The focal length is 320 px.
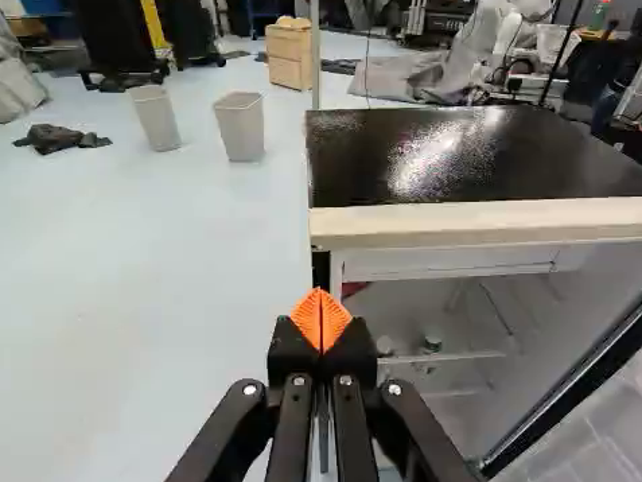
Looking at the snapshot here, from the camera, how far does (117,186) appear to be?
81.76 inches

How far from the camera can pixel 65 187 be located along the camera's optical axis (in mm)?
2091

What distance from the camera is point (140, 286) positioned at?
1383mm

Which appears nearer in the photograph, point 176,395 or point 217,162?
point 176,395

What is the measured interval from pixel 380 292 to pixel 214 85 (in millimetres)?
4060

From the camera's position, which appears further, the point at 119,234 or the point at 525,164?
the point at 119,234

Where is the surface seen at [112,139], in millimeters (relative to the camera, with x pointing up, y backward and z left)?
(839, -2719, 1733)

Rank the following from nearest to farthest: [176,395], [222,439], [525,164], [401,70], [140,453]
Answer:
1. [222,439]
2. [525,164]
3. [140,453]
4. [176,395]
5. [401,70]

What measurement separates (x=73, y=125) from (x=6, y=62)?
123.7cm

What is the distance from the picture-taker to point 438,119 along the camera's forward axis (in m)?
0.578

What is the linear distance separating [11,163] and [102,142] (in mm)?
627

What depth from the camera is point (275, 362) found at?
0.137 m

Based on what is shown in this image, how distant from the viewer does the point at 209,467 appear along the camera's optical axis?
0.093 meters

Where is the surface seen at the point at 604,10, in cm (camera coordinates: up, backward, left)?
(169.9, -232.3, -209.0)

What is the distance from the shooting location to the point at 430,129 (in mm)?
539

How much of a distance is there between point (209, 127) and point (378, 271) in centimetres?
283.6

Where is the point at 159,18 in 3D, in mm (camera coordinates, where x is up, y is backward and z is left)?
(3026, -4480, 2196)

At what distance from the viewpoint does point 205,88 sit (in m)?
3.979

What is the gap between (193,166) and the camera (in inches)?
89.86

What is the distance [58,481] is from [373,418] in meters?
1.157

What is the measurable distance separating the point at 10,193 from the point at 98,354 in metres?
1.662

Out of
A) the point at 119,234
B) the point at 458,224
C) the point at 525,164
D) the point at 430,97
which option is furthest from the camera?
the point at 430,97

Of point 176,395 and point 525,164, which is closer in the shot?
point 525,164
